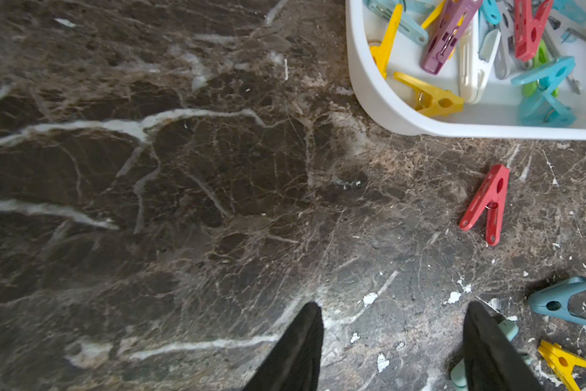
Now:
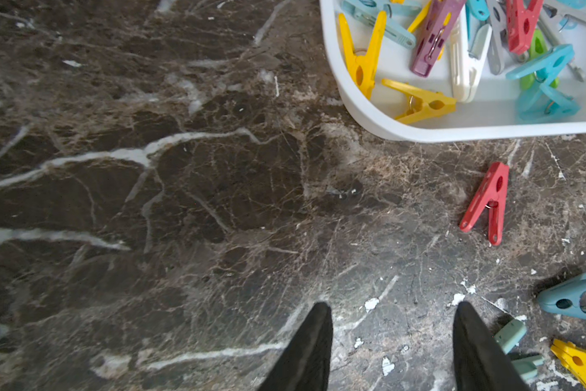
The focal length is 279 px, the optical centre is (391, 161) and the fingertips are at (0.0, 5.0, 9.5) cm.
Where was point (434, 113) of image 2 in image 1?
[442, 110]
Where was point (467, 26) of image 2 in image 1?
[478, 29]
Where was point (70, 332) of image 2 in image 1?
[44, 315]
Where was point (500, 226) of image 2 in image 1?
[499, 227]
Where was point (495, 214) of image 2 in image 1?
[494, 215]
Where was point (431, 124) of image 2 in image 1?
[441, 119]
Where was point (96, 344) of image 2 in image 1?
[73, 330]
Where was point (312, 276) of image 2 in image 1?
[312, 267]
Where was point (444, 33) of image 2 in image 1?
[458, 33]
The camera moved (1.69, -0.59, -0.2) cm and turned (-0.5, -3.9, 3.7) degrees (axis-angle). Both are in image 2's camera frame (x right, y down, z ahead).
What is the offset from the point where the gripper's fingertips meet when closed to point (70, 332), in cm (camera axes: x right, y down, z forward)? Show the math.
In image 1: (44, 315)
Lens distortion: small
Without the rotation = (44, 315) rotated by (0.5, 3.9, -3.7) degrees = (99, 320)
Parallax in x = 99 − 70 = 29 px
Pixels from centre = 99 − 391 = -292 px
Depth = (focal length × move right − pixels from centre × move ahead) ÷ parallax = (279 × 1.69 − (-292) × (-0.2)) ÷ 29 = (471.51 − 58.4) ÷ 29 = 413.11 ÷ 29 = 14.2 cm
Right of the camera ≈ -16.4 cm
Down from the camera ≈ 8.1 cm
Offset = (right, down, depth) − fingertips = (-16.4, 8.1, 14.2) − (0.0, 5.0, 9.5) = (-16.4, 3.1, 4.7) cm
Would the fingertips close on that exact spot? no
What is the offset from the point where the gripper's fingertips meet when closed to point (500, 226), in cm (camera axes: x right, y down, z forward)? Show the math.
In image 1: (499, 227)
Lens distortion: small
Without the rotation = (499, 227) rotated by (0.5, 3.9, -3.7) degrees = (525, 218)
Parallax in x = 525 − 500 = 25 px
Pixels from centre = 525 − 391 = 134 px
Depth = (focal length × move right − pixels from centre × move ahead) ÷ parallax = (279 × 1.69 − 134 × (-0.2)) ÷ 25 = (471.51 − (-26.8)) ÷ 25 = 498.31 ÷ 25 = 19.9 cm
Right of the camera ≈ 7.9 cm
Down from the camera ≈ 4.4 cm
Offset = (right, down, depth) − fingertips = (7.9, 4.4, 19.9) − (0.0, 5.0, 9.5) = (7.9, -0.6, 10.4) cm
Would the fingertips close on that exact spot? no
